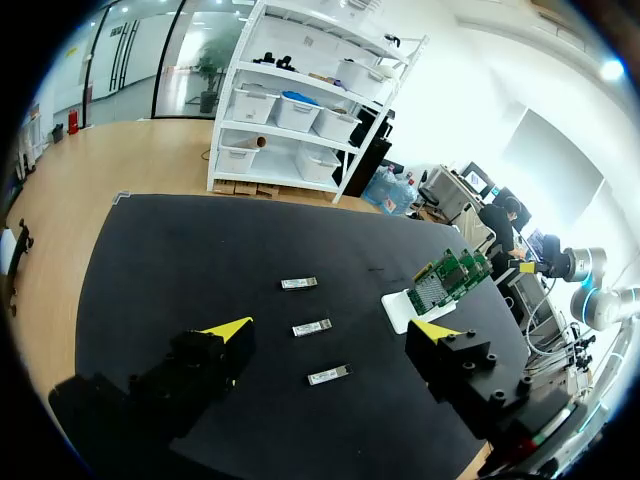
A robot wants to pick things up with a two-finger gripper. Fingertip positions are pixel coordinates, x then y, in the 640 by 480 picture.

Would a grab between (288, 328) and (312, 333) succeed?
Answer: No

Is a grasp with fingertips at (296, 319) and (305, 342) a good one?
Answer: Yes

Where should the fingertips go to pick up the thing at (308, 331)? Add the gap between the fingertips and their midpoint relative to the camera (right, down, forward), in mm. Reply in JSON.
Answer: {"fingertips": [[304, 313], [319, 344]], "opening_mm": 50, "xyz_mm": [-26, 118, 279]}

